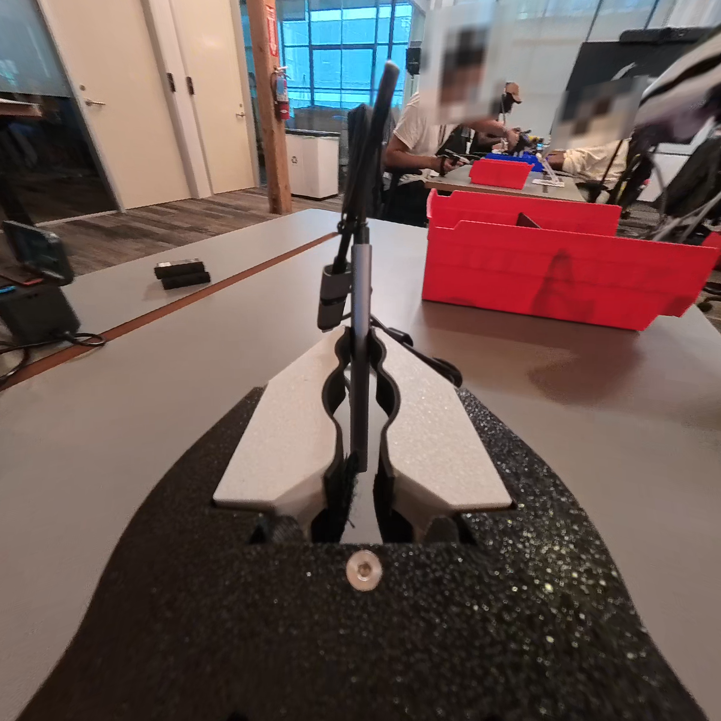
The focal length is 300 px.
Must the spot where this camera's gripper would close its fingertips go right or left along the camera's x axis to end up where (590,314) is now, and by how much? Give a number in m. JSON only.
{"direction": "right", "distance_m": 0.273}

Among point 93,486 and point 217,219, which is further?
point 217,219

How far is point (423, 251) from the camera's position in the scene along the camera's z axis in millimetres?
558

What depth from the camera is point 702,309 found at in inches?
82.45

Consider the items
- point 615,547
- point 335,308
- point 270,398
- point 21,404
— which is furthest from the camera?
point 21,404

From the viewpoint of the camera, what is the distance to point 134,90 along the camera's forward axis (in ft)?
9.974

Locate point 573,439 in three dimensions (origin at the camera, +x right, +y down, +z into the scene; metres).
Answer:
(0.161, 0.060, 0.228)

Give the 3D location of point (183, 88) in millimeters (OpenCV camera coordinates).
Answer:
(-1970, -3029, 3373)

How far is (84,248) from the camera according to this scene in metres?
2.375

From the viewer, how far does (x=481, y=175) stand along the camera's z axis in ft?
5.215

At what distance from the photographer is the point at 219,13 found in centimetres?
349.9

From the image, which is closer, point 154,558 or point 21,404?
point 154,558

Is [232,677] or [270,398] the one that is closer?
[232,677]

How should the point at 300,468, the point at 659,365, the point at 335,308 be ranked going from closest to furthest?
the point at 300,468, the point at 335,308, the point at 659,365

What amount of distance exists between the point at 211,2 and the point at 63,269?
520.6 cm

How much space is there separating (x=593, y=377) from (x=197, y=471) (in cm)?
34.3

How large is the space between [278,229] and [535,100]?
6.378 m

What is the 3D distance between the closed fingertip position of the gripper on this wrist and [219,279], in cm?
33.8

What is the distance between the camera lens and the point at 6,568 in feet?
0.477

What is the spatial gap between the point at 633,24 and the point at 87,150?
698.5 cm

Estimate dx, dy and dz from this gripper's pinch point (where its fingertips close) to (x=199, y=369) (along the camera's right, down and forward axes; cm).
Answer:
(-14.2, 2.3, 11.5)

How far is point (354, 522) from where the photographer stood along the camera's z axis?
0.564 ft

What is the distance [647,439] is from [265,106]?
3.888m

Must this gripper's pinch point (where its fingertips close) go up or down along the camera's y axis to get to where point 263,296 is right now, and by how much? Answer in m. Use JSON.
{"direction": "up", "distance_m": 0.065}

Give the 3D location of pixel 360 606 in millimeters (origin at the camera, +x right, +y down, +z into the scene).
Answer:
(0, 37, 46)

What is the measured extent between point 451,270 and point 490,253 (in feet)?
0.150

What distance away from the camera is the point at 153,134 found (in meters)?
3.299
